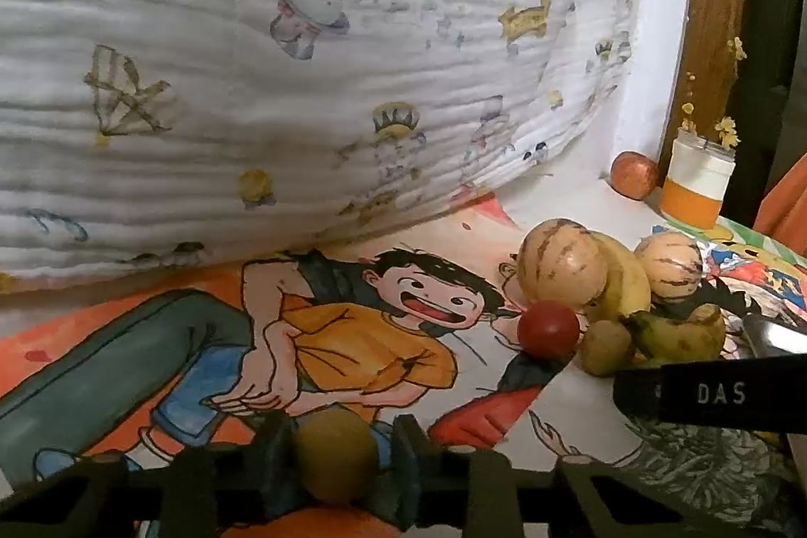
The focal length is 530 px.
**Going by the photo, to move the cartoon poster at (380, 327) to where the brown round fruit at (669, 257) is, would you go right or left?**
right

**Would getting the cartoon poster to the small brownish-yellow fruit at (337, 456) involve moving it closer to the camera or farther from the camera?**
closer

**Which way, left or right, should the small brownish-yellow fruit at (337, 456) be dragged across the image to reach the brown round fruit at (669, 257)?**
right

